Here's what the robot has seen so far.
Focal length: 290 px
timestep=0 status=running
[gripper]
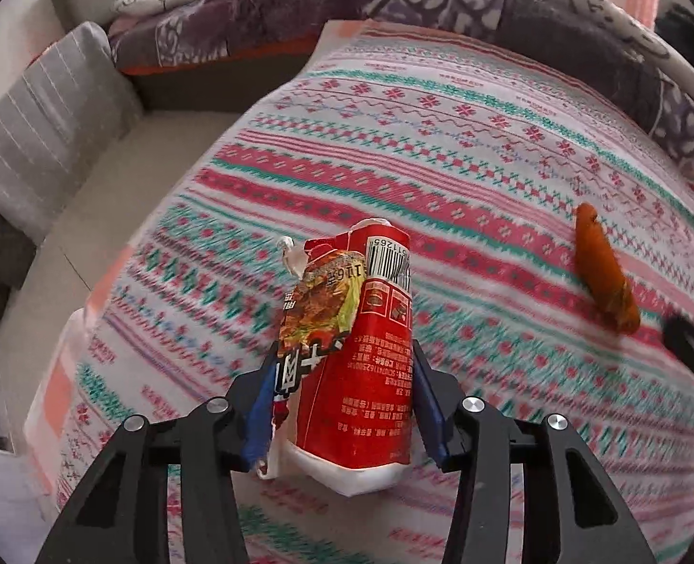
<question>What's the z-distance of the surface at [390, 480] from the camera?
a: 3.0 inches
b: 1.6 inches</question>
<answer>a</answer>
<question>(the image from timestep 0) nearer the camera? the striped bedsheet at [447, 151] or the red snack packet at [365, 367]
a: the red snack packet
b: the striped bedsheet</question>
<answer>a</answer>
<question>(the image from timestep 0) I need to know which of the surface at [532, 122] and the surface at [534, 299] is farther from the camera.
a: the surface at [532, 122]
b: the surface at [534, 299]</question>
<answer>a</answer>
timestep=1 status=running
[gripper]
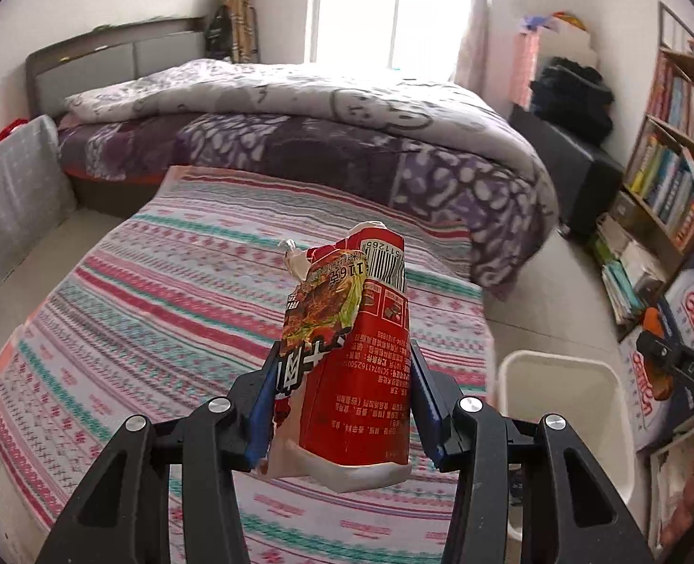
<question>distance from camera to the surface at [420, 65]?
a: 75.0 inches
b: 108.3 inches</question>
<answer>a</answer>
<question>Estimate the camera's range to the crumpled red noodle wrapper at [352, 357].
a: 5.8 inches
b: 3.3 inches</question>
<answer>b</answer>
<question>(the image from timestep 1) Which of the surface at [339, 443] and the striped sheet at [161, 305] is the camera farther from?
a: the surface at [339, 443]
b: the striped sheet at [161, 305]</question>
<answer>b</answer>
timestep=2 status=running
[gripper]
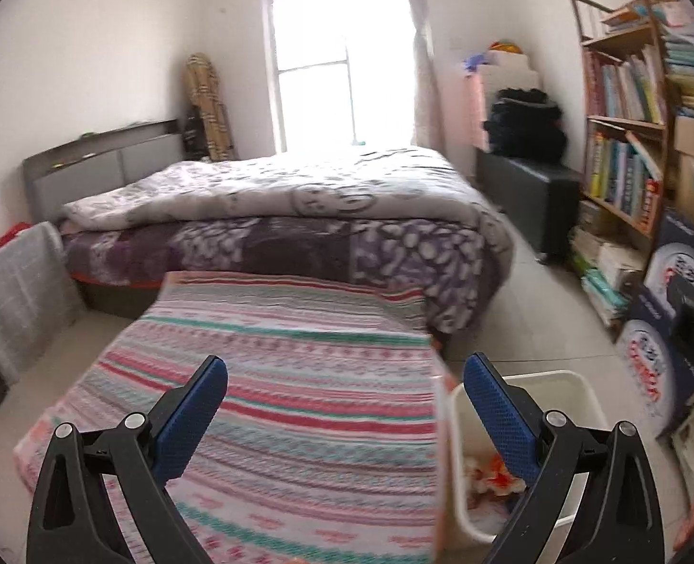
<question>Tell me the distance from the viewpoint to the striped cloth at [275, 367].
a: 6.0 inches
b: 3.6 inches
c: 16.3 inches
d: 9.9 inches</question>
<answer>c</answer>
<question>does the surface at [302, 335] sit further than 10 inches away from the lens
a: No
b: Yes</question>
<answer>b</answer>
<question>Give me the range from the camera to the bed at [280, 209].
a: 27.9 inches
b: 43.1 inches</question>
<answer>a</answer>
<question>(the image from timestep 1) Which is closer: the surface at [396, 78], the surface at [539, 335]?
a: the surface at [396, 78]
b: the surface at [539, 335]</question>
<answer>b</answer>
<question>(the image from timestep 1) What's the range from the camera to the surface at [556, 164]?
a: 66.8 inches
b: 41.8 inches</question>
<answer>b</answer>
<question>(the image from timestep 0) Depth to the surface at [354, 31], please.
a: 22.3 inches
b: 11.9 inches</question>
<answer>b</answer>
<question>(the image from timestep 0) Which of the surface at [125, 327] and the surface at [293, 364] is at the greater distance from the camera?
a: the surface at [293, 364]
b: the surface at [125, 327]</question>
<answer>b</answer>
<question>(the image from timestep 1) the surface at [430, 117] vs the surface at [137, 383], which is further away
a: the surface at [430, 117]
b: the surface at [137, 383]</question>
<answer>a</answer>
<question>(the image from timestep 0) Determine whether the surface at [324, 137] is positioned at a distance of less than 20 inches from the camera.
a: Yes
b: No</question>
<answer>a</answer>
